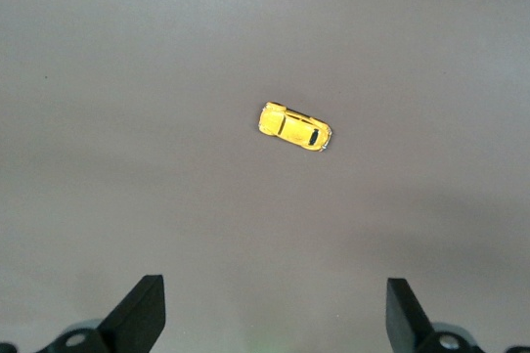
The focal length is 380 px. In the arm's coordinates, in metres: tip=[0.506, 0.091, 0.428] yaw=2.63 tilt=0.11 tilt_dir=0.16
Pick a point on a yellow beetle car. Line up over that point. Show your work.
Yellow beetle car: pixel (308, 132)
Spot straight below the gripper: (316, 139)
Error right in the image: about -0.012 m
Error up in the image: about 0.011 m
Image right, in the arm's axes = (cos(yaw), sin(yaw)) = (cos(2.63), sin(2.63)) = (-0.872, 0.490)
Image up, in the arm's axes = (-sin(yaw), cos(yaw)) = (-0.490, -0.872)
Move = error right * image right + error up * image up = -0.012 * (-0.872, 0.490) + 0.011 * (-0.490, -0.872) = (0.005, -0.015) m
New position = tip + move = (0.506, 0.091) + (0.005, -0.015) = (0.511, 0.076) m
Length of the move = sqrt(0.005^2 + (-0.015)^2) = 0.016 m
Lined up already (within 0.02 m)? 0.016 < 0.02, so yes
